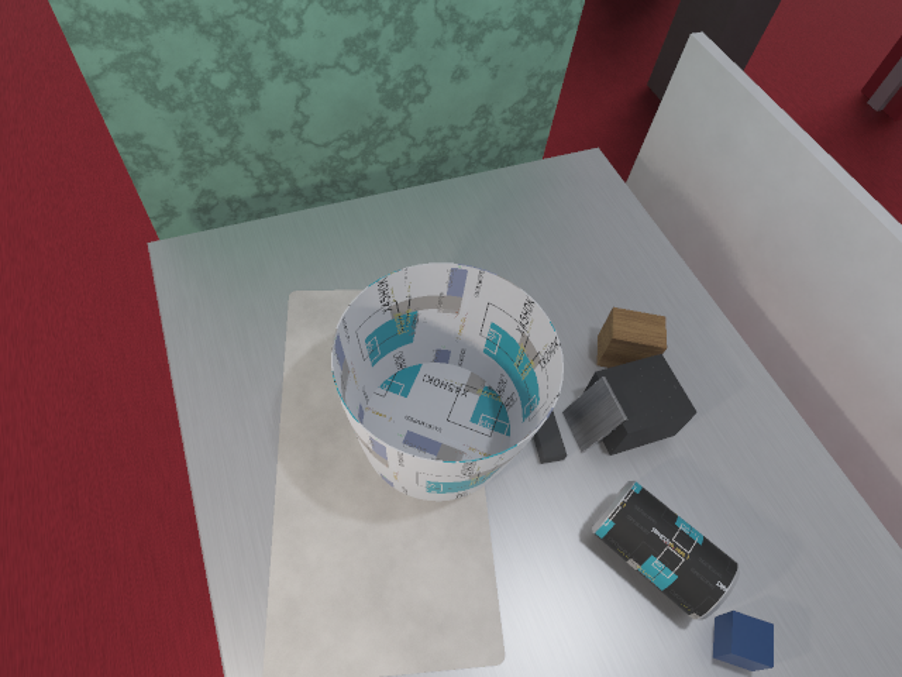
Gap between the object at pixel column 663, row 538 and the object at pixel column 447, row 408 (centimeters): 10
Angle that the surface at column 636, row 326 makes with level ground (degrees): 0
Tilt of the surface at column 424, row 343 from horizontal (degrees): 82
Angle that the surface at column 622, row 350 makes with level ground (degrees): 90
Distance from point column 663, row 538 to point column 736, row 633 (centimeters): 10
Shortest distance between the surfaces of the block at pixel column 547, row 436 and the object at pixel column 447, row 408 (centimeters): 2
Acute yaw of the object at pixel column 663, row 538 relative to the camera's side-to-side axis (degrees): 42
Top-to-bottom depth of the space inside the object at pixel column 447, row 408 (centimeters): 15
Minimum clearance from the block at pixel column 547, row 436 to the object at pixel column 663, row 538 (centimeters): 6
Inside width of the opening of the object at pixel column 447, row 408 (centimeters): 20
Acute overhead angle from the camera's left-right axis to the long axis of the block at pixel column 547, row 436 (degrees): 79
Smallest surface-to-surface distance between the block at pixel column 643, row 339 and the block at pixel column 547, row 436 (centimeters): 9
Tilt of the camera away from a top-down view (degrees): 33
